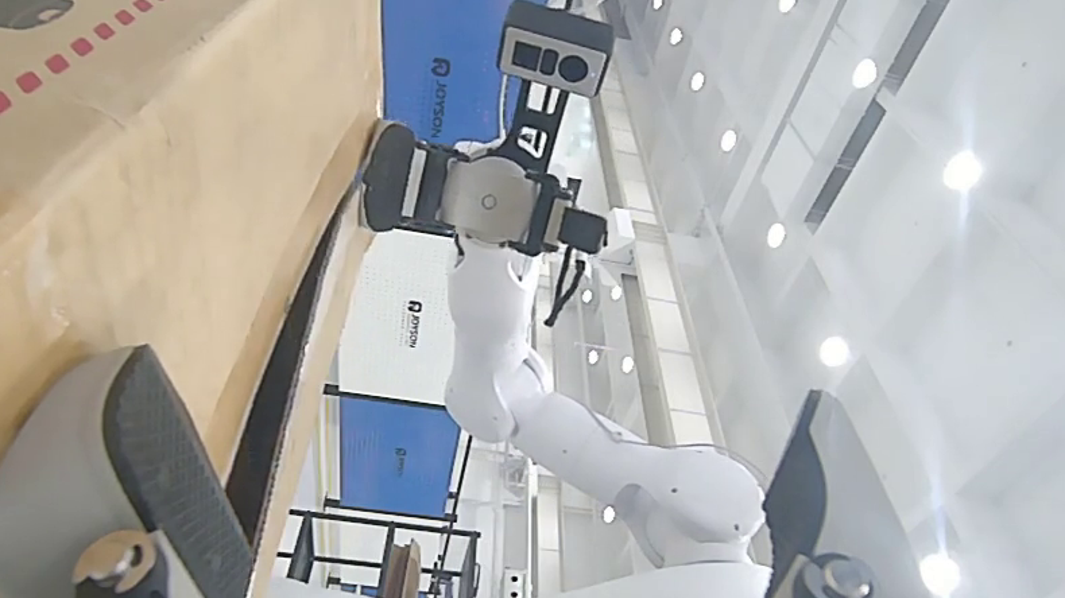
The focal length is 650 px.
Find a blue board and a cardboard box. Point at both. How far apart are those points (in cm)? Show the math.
Blue board: pixel (399, 450), depth: about 429.5 cm
Cardboard box: pixel (15, 98), depth: about 9.2 cm
Difference in the image plane: about 78.4 cm
Depth difference = 429.5 - 9.2 = 420.3 cm
Total distance = sqrt(difference in the image plane^2 + depth difference^2) = sqrt(78.4^2 + 420.3^2) = 427.5 cm
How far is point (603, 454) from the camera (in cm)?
71.1
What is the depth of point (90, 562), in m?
0.07
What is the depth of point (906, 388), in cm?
474.7
